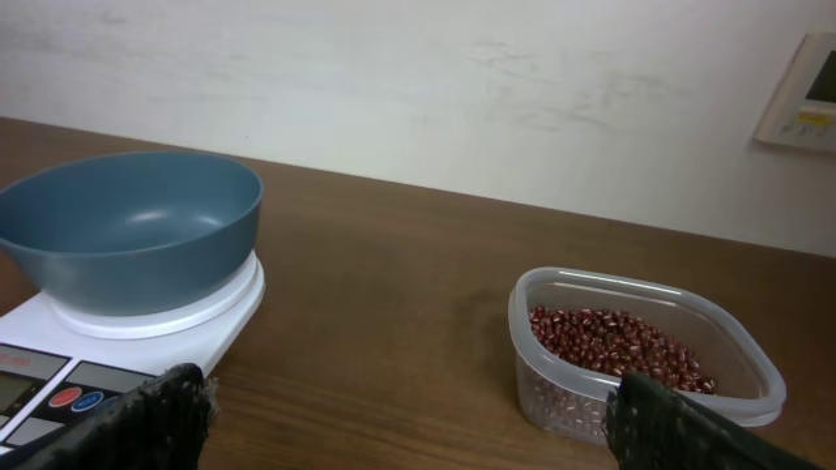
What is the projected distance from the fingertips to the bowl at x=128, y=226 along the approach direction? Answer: 26.2 centimeters
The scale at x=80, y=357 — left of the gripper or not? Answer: Yep
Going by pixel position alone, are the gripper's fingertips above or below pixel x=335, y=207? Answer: Below
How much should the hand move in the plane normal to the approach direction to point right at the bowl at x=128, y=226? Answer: 25.0 centimeters left, then 7.4 centimeters down
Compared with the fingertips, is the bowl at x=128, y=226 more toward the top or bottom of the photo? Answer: Top
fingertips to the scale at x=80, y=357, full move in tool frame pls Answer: 21.7 centimeters left, then 11.4 centimeters down, then 14.1 centimeters forward
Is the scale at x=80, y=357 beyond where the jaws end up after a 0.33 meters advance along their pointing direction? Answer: Nope
